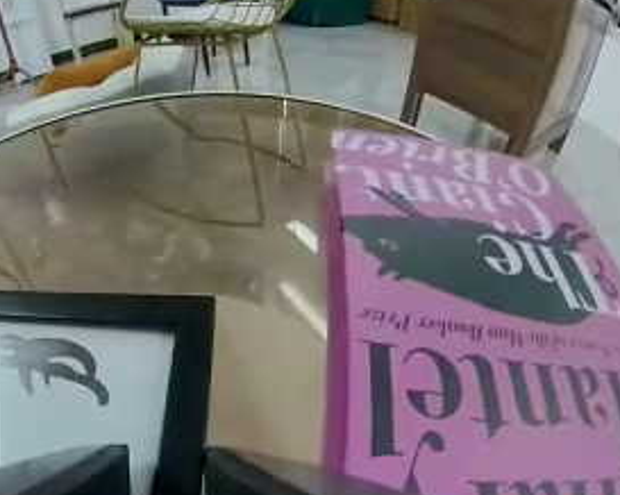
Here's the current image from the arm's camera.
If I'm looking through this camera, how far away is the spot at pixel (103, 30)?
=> 2.251 m
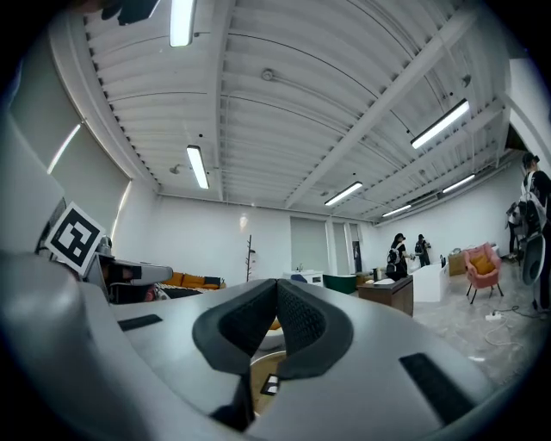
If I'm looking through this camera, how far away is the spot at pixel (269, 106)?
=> 1.399 m
